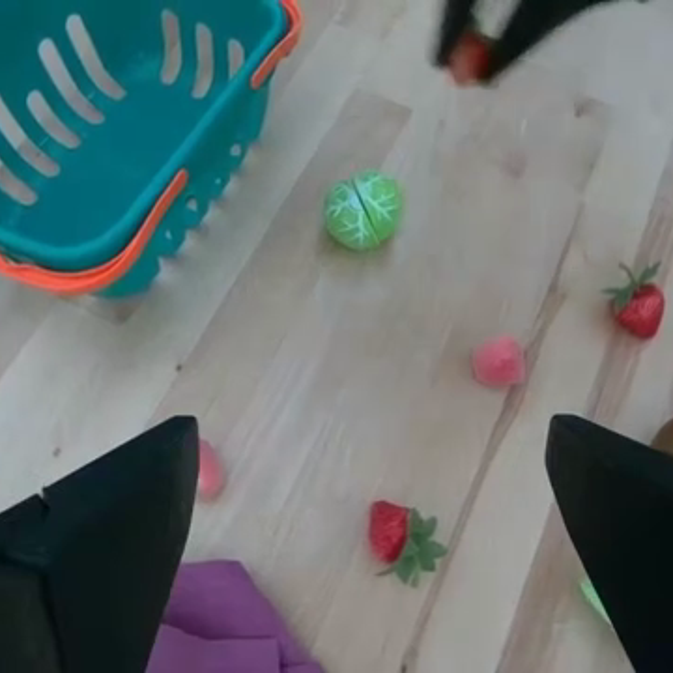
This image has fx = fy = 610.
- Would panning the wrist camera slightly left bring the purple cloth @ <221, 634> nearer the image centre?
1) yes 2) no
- 1)
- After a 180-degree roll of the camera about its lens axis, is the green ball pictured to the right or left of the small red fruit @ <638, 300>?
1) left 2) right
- 2)
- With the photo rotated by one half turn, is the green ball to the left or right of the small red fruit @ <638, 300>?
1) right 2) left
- 1)
